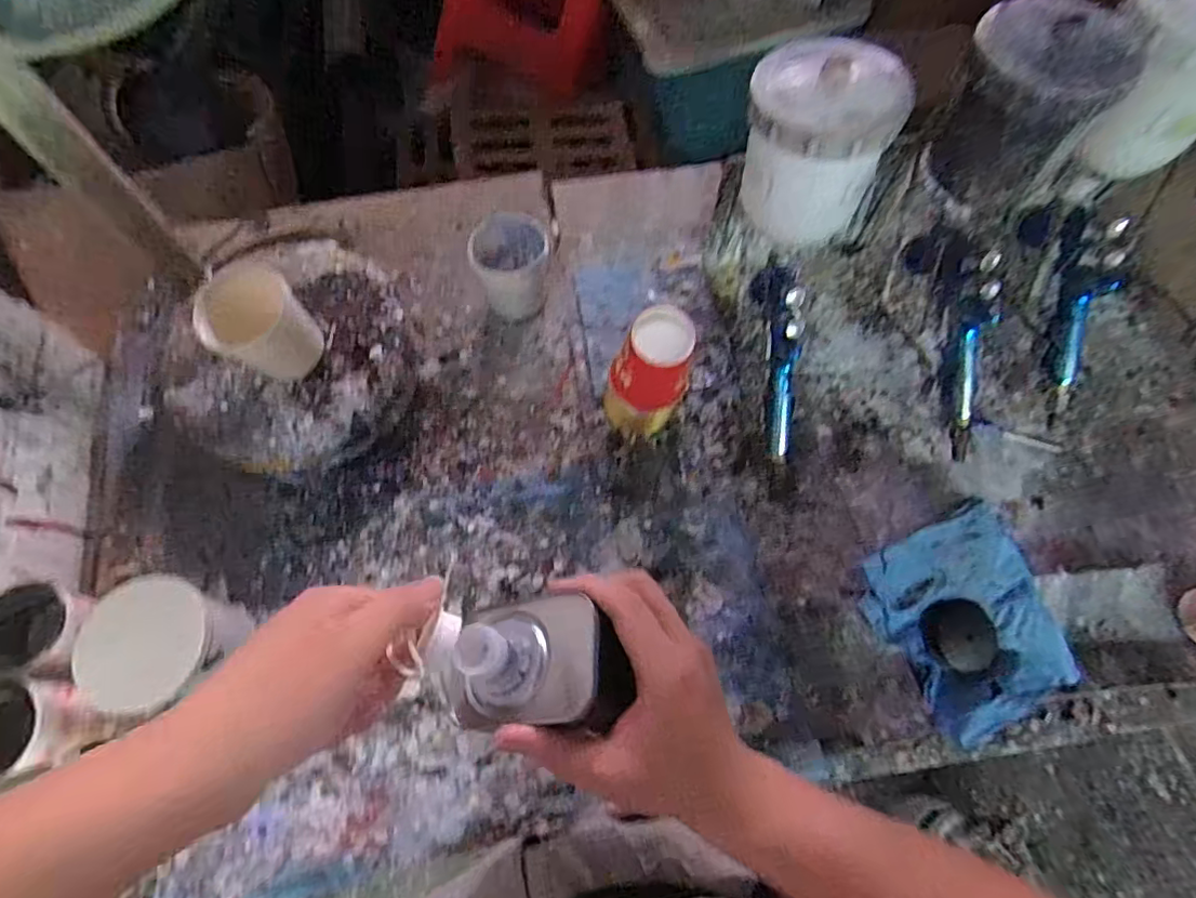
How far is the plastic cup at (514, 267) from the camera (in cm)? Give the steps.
Edges: (511, 212), (511, 322)
Actual size: about 11.4 cm
Size in pixels = 322 - 212 = 110 px
Focal length: about 630 px
Depth = focal length * actual size / size in pixels = 630 * 11.4 / 110 = 65.3 cm
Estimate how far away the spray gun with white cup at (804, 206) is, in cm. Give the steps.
Edges: (909, 69), (769, 453)
Actual size: about 33.6 cm
Size in pixels = sqrt((909 - 769)^2 + (453 - 69)^2) = 409 px
Depth = focal length * actual size / size in pixels = 630 * 33.6 / 409 = 51.8 cm
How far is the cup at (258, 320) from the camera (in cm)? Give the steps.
Edges: (193, 327), (319, 327)
Actual size: about 11.4 cm
Size in pixels = 319 - 193 = 126 px
Depth = focal length * actual size / size in pixels = 630 * 11.4 / 126 = 57.0 cm
